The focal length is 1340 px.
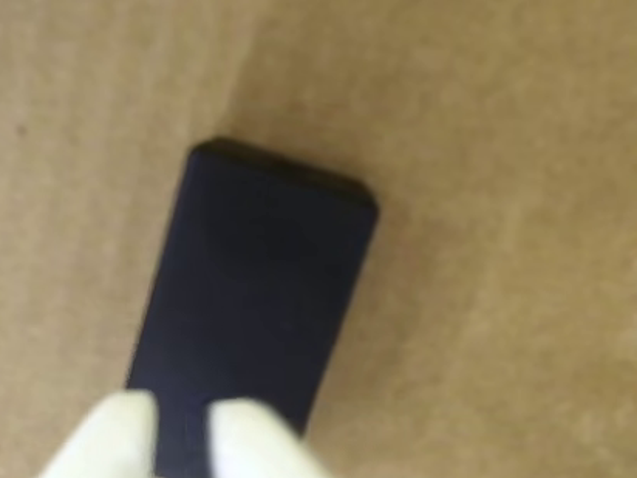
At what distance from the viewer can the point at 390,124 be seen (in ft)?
0.469

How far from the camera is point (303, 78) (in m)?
0.143

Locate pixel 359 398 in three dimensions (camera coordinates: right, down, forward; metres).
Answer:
(0.005, 0.018, 0.151)

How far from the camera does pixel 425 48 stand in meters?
0.141

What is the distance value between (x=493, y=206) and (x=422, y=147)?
0.033ft

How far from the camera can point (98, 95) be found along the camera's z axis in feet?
0.472

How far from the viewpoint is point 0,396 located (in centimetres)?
15.0

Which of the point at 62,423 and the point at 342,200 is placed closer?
the point at 342,200

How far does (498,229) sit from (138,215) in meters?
0.039

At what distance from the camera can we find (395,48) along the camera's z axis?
142mm

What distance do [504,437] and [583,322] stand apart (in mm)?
17

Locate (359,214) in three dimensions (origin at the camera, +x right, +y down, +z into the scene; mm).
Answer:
(4, -2, 129)

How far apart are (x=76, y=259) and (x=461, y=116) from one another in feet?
0.147

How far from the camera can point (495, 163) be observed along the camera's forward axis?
14.3 cm

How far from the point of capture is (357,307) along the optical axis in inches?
5.82

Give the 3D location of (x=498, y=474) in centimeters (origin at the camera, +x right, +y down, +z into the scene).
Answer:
(2.1, 2.8, 15.5)

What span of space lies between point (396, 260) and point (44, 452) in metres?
0.046

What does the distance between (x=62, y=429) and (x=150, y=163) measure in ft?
0.108

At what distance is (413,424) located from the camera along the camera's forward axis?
0.153 metres
